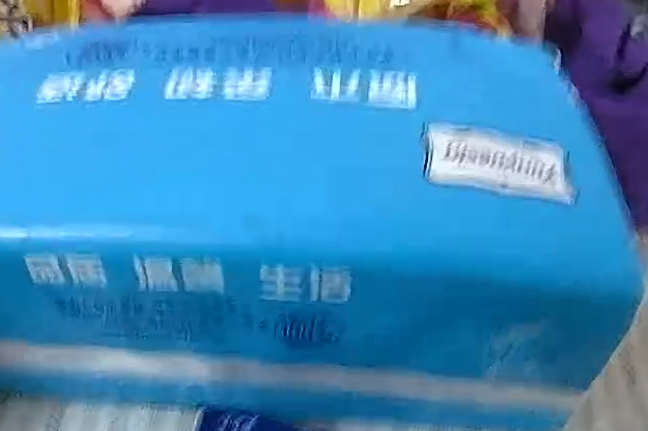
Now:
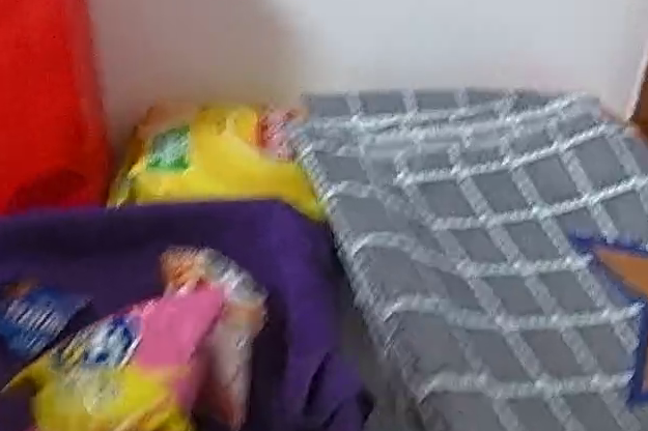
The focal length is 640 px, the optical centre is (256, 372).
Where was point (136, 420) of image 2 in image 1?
out of view
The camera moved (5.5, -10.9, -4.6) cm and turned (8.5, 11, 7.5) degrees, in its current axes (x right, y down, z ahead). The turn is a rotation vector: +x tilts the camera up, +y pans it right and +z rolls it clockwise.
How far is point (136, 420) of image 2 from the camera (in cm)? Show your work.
Match in image 1: out of view, so can't triangulate
Estimated depth ≈ 22.5 cm
